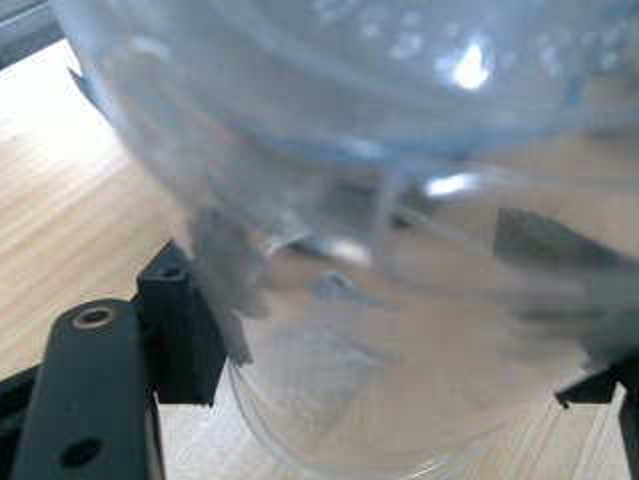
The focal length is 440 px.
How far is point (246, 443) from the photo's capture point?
231 mm

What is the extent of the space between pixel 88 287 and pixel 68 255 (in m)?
0.029

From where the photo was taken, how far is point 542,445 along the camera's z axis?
0.226 m

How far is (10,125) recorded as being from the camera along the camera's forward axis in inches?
13.77

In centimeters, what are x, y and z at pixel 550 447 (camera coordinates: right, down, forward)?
(12.4, 11.1, 22.5)

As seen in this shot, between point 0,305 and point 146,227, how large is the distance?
0.095 m

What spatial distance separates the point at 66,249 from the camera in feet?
0.956

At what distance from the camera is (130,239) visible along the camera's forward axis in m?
0.294

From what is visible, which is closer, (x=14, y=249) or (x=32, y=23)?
(x=14, y=249)

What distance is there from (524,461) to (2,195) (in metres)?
0.374

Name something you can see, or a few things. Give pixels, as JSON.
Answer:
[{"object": "crumpled clear plastic bottle", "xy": [400, 201]}]

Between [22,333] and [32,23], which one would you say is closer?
[22,333]

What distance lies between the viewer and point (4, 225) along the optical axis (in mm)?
302

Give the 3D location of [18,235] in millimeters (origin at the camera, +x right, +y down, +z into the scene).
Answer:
(-199, -3, 298)

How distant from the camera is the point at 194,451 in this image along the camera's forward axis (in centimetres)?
22.9

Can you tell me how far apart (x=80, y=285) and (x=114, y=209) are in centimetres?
5.8

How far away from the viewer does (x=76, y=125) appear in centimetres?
34.9

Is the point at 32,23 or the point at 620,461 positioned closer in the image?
the point at 620,461
